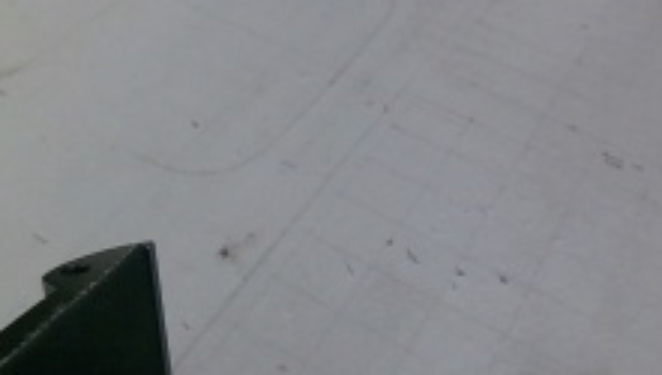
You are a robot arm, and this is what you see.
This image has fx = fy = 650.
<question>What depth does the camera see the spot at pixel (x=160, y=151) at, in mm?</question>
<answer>236 millimeters.</answer>
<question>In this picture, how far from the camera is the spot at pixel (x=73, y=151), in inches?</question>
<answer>9.2 inches.</answer>
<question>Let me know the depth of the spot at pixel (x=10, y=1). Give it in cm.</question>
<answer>28.8 centimeters.</answer>
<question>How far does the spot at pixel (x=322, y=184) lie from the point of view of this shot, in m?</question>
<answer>0.228 meters.</answer>
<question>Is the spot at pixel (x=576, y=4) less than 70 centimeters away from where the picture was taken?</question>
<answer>Yes.</answer>
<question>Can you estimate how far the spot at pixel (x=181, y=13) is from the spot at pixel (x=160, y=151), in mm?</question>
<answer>79 millimeters.</answer>
